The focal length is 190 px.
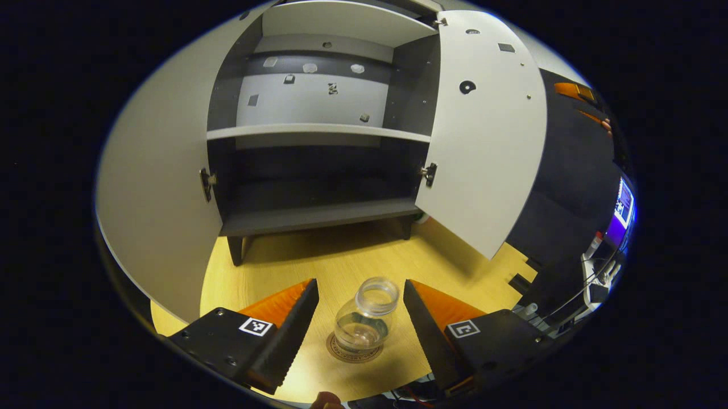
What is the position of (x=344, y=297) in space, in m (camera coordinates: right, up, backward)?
(-0.034, -0.193, -0.304)

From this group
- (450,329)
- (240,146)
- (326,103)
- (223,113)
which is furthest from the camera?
(326,103)

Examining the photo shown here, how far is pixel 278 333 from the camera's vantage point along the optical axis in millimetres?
65

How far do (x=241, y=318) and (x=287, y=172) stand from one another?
506 mm

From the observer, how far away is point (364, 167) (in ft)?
1.963

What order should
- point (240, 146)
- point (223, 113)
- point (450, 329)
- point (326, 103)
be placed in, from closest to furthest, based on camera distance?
point (450, 329) → point (223, 113) → point (240, 146) → point (326, 103)

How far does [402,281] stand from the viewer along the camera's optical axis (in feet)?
1.170

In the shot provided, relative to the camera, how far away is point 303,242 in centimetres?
43.2

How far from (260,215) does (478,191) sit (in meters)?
0.414

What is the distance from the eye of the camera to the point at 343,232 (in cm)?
49.3

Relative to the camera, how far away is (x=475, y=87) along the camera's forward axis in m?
0.220

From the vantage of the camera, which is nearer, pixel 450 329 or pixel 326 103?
pixel 450 329

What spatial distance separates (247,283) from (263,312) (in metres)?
0.285

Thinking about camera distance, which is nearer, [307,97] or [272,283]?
[272,283]

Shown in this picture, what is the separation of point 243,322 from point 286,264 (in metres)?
0.323

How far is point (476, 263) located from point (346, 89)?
2.314 ft

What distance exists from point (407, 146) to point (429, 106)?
0.453 feet

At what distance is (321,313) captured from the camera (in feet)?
0.870

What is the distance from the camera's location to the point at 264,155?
0.451 m

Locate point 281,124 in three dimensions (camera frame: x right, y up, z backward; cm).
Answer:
(-12.4, 14.5, -23.3)

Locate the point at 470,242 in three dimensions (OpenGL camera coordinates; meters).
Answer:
(0.206, -0.075, -0.300)

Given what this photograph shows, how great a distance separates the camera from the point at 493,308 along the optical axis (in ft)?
0.890
